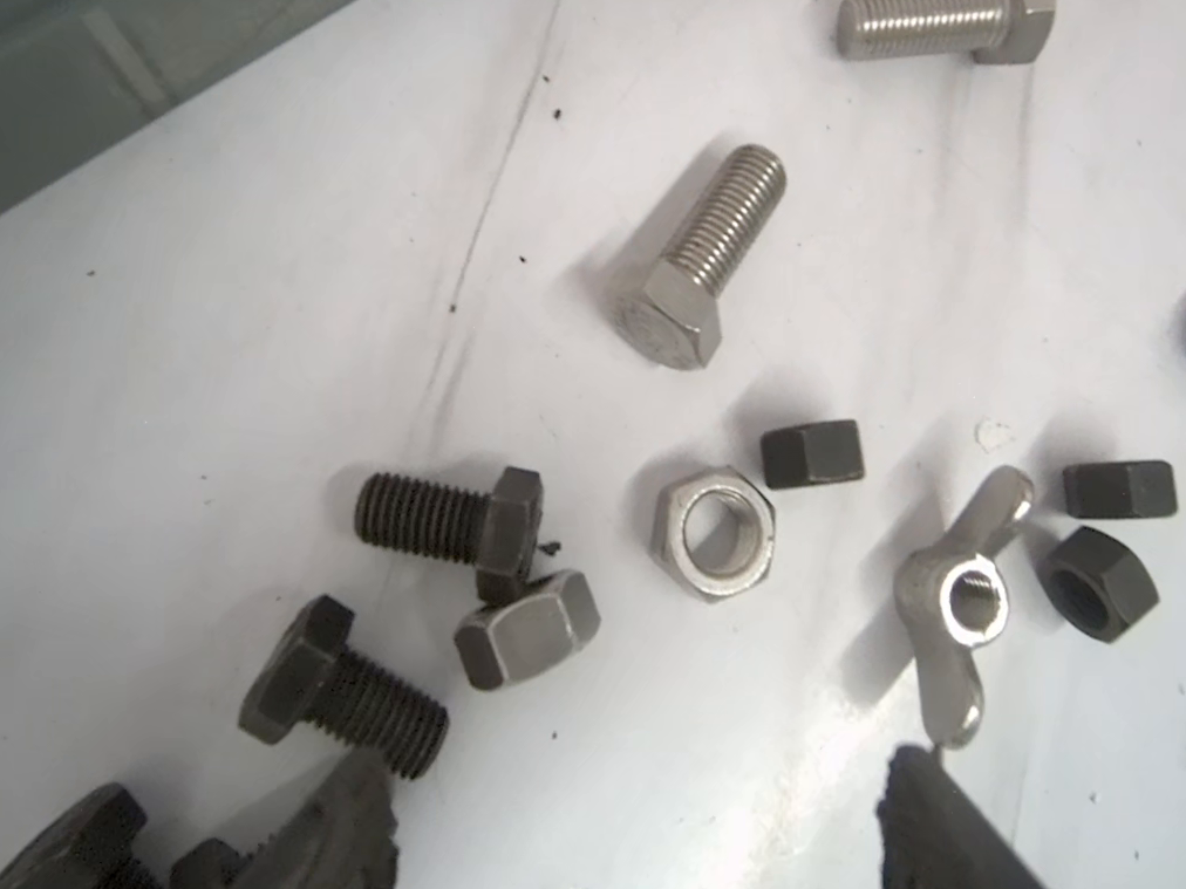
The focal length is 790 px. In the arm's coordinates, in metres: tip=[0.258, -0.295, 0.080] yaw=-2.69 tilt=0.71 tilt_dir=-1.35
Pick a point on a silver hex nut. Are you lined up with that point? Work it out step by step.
Silver hex nut: at (714, 533)
Where the gripper would land if it went straight down: (564, 693)
Offset right in the image: about 0.033 m
Offset up in the image: about 0.031 m
Image right, in the arm's axes = (cos(yaw), sin(yaw)) = (cos(-2.69), sin(-2.69)) = (-0.900, -0.436)
Image up, in the arm's axes = (-sin(yaw), cos(yaw)) = (0.436, -0.900)
Move = offset right * image right + offset up * image up = 0.033 * (-0.900, -0.436) + 0.031 * (0.436, -0.900) = (-0.016, -0.042) m
Goal = tip + move = (0.258, -0.295) + (-0.016, -0.042) = (0.242, -0.337) m
Distance to move = sqrt((-0.016)^2 + (-0.042)^2) = 0.045 m
Lined up (within 0.02 m)? 0.045 >= 0.02, so no
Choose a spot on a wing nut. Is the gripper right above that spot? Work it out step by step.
Wing nut: at (958, 603)
Where the gripper would land if it went straight down: (564, 693)
Offset right in the image: about 0.083 m
Offset up in the image: about 0.017 m
Image right, in the arm's axes = (cos(yaw), sin(yaw)) = (cos(-2.69), sin(-2.69)) = (-0.900, -0.436)
Image up, in the arm's axes = (-sin(yaw), cos(yaw)) = (0.436, -0.900)
Move = offset right * image right + offset up * image up = 0.083 * (-0.900, -0.436) + 0.017 * (0.436, -0.900) = (-0.067, -0.051) m
Goal = tip + move = (0.258, -0.295) + (-0.067, -0.051) = (0.191, -0.346) m
Distance to move = sqrt((-0.067)^2 + (-0.051)^2) = 0.084 m
Lined up (within 0.02 m)? 0.084 >= 0.02, so no
